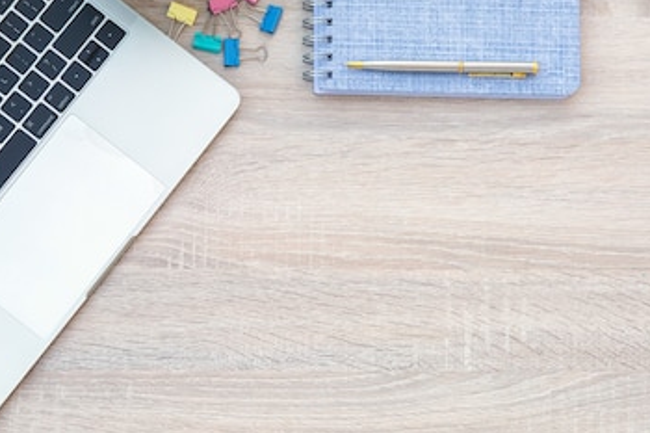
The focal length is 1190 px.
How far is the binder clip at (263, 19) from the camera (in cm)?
94.7
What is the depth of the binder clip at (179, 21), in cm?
93.9
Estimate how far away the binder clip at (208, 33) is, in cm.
94.1
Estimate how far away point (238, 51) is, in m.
0.940
